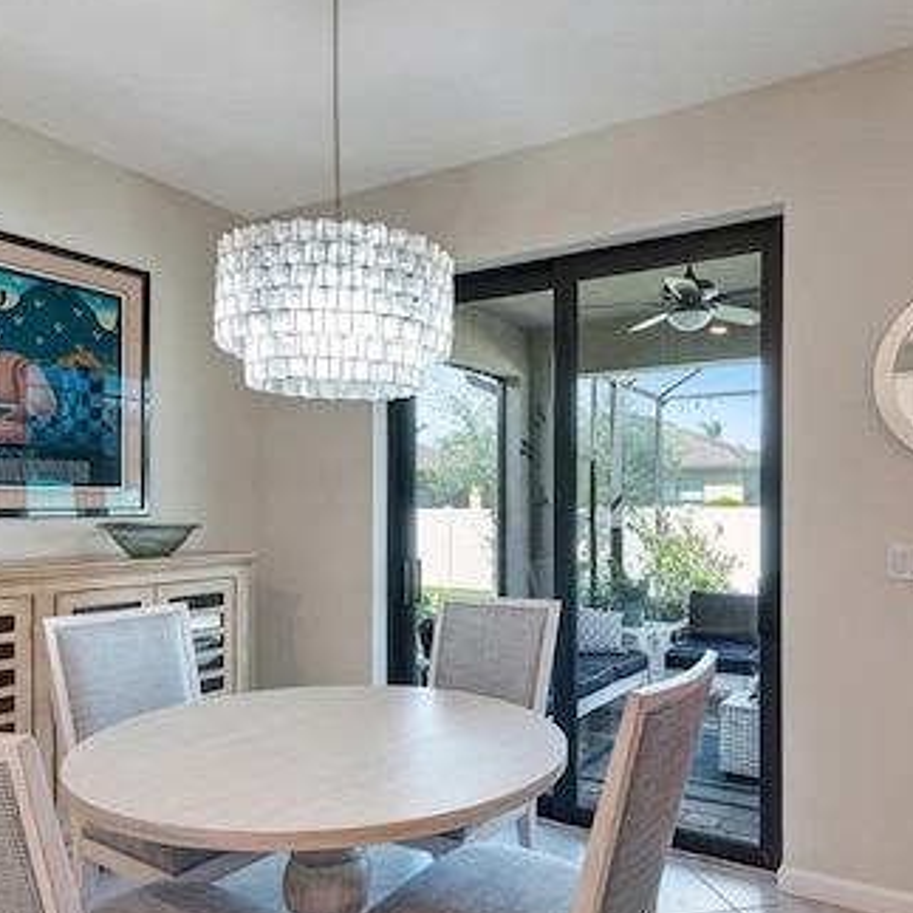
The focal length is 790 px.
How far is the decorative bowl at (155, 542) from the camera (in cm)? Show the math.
Edge pixels: (99, 526), (199, 526)
Real size ≈ 39.2 cm
Size in the image = 199 - 99 = 100 px
Distance = focal length · real size / size in the image = 790 · 39.2 / 100 = 309.7 cm
